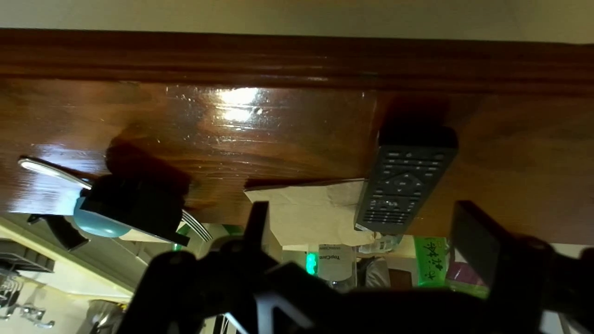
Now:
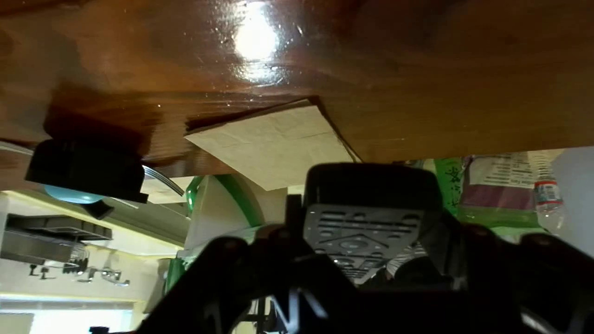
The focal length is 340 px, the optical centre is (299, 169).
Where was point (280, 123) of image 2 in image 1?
[334, 193]
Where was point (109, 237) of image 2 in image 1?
[50, 270]
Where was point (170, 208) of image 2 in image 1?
[122, 244]
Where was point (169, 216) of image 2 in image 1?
[118, 253]
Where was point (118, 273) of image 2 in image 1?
[41, 312]
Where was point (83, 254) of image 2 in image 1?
[14, 286]
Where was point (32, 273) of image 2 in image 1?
out of view
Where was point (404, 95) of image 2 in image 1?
[441, 187]
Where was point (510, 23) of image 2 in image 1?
[536, 154]
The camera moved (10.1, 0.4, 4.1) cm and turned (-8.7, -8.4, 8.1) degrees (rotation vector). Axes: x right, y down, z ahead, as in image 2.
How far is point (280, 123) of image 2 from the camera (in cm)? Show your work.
In image 1: (334, 193)
Lens distortion: small
Without the rotation = (334, 193) rotated by (8.7, 8.4, -8.1) degrees = (385, 132)
Parallax in x = 385 - 280 = 105 px
Pixels from centre = 385 - 299 = 86 px
Depth = (focal length * move right - pixels from centre * move ahead) / parallax = (340 * 10.1 - 86 * 4.1) / 105 = (3434 - 352.6) / 105 = 3081.4 / 105 = 29.3 cm
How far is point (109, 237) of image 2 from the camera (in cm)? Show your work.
In image 1: (50, 270)
Lens distortion: small
Without the rotation = (50, 270) rotated by (8.7, 8.4, -8.1) degrees = (138, 236)
Parallax in x = 138 - 109 = 29 px
Pixels from centre = 138 - 299 = -161 px
Depth = (focal length * move right - pixels from centre * move ahead) / parallax = (340 * 10.1 - (-161) * 4.1) / 29 = (3434 - (-660.1)) / 29 = 4094.1 / 29 = 141.2 cm
